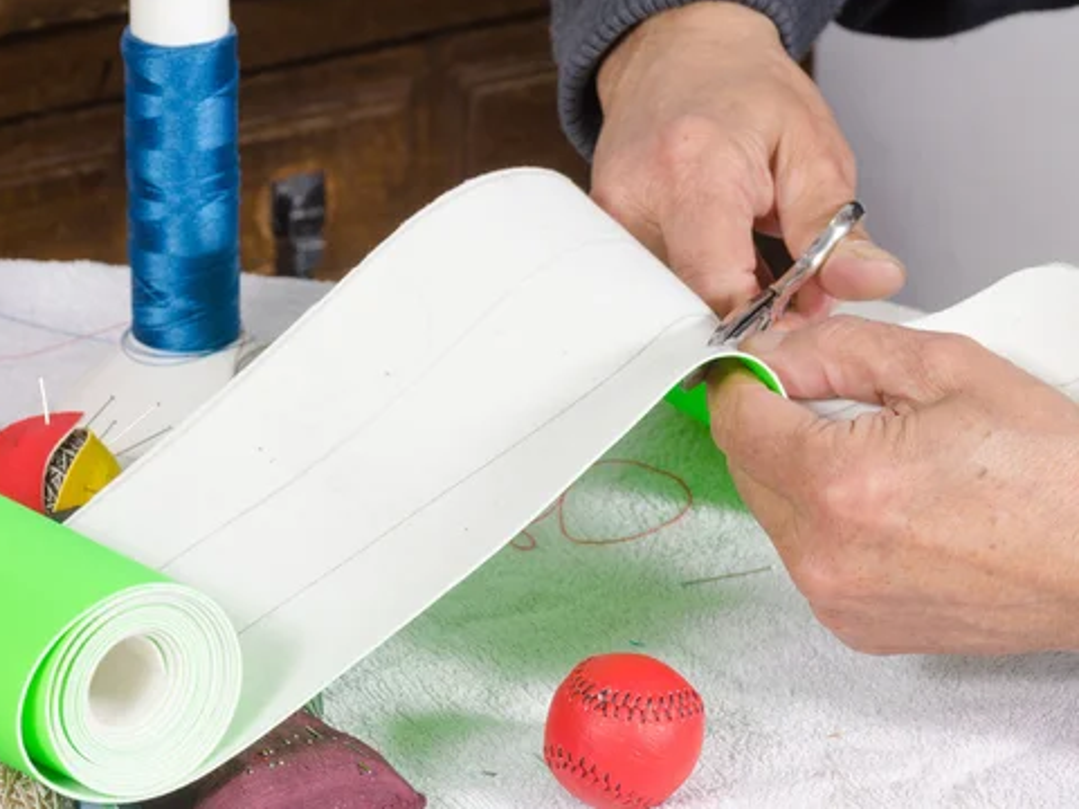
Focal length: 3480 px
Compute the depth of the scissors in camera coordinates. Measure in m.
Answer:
1.35
